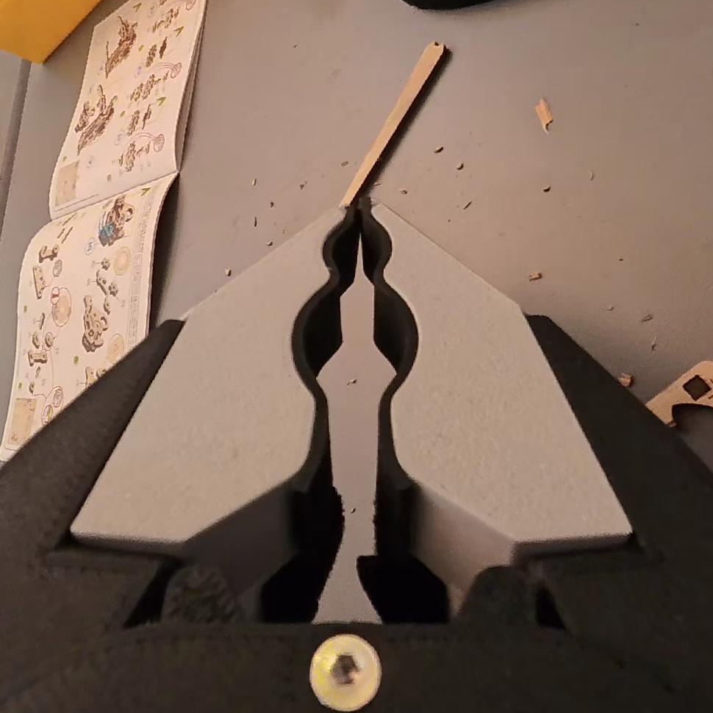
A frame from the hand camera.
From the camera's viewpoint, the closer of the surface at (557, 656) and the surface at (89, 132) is the surface at (557, 656).
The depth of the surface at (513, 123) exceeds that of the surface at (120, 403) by 0.092 m.
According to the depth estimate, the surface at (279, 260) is 0.110 m from the camera.
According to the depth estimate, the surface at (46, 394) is 0.341 m from the camera.
